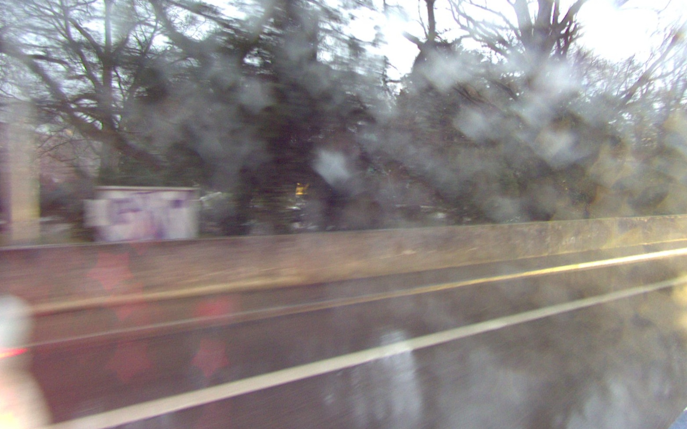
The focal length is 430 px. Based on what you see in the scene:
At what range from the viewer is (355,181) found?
890cm

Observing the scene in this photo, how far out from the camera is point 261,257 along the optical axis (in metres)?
6.65

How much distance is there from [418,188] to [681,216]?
10.0m

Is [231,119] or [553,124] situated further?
[553,124]

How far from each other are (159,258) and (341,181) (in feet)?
13.7

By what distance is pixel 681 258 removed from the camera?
14.4 metres

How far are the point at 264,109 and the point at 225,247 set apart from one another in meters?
2.41

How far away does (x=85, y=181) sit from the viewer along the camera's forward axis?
10.6 metres

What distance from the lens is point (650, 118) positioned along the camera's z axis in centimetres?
1952

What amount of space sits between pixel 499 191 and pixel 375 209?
3627mm

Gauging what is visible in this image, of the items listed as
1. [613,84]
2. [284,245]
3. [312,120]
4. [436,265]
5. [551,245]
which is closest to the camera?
[284,245]

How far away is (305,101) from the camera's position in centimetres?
741

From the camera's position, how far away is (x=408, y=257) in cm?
818

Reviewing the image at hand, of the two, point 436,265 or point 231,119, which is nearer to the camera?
point 231,119

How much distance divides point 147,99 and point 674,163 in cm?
1859

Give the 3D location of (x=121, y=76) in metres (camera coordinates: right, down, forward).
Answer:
(-3.51, -2.11, 6.85)

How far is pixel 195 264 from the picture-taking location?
20.0ft

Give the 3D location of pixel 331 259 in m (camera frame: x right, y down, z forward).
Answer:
(-0.19, 0.72, 7.28)

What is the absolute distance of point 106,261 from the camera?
553 cm

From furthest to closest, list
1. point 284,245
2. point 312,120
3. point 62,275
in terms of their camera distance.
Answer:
point 312,120, point 284,245, point 62,275

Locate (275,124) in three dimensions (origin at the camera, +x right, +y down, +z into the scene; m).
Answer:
(-1.18, -1.52, 7.55)

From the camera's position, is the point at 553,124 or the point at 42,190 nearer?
the point at 42,190

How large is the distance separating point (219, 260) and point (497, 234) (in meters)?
6.04
